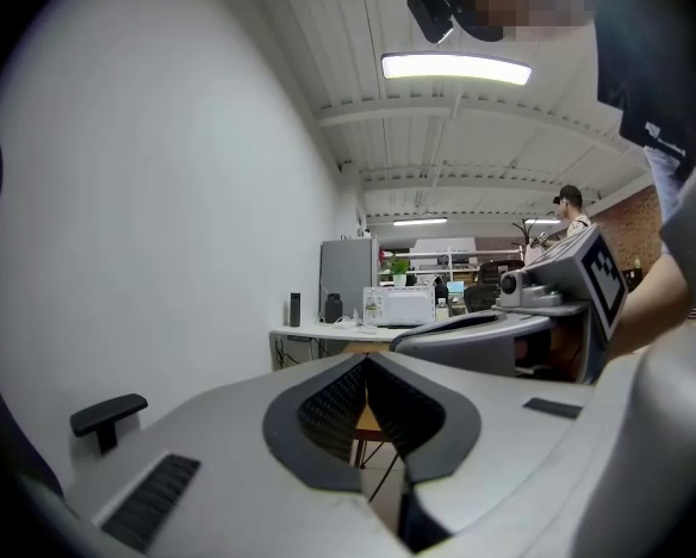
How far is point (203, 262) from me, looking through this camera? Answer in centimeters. ~59.7 centimeters
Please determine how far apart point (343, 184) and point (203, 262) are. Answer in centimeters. ~212.2 centimeters
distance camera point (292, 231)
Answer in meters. ~1.222 meters
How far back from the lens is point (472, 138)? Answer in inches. ~61.0 inches
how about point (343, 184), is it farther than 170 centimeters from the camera yes
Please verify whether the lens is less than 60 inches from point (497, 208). no
